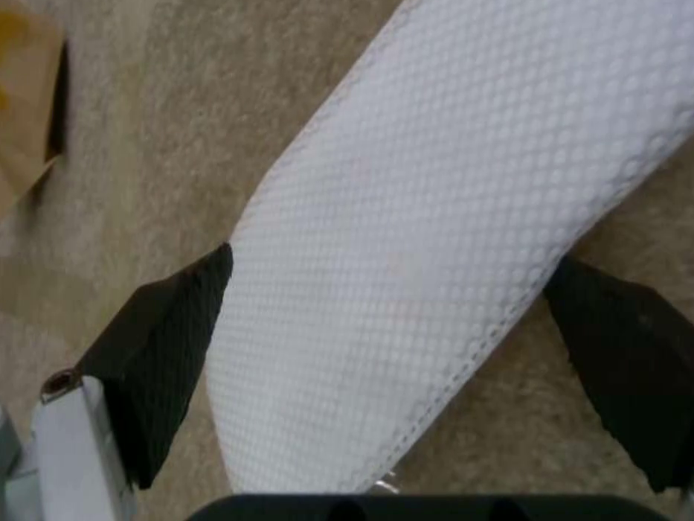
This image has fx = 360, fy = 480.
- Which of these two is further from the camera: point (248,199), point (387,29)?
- point (248,199)
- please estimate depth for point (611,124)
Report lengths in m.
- 0.101 m
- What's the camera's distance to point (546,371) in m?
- 0.112 m
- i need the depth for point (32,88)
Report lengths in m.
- 0.284 m
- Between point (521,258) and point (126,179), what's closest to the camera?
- point (521,258)
